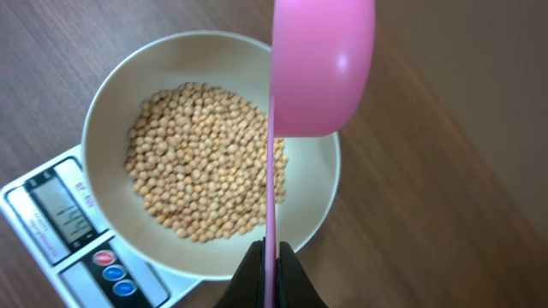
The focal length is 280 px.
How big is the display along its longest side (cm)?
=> 5.0 cm
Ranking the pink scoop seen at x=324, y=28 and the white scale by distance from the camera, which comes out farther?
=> The white scale
